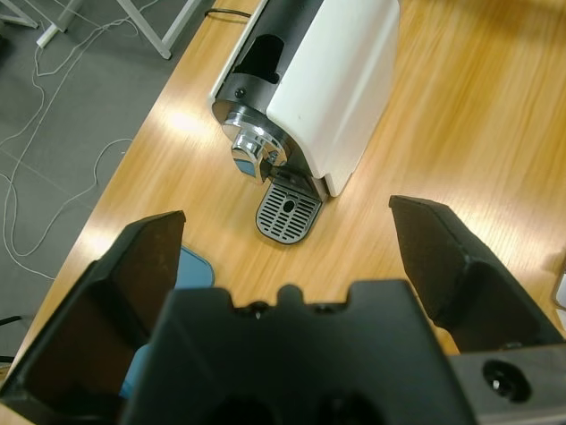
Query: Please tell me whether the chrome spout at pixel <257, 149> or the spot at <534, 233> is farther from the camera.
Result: the spot at <534, 233>
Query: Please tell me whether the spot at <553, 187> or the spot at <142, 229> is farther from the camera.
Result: the spot at <553, 187>
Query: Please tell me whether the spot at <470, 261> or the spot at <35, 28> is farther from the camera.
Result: the spot at <35, 28>
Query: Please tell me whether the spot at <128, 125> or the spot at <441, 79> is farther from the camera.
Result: the spot at <128, 125>
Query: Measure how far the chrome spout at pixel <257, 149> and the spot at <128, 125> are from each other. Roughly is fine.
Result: approx. 1.78 metres
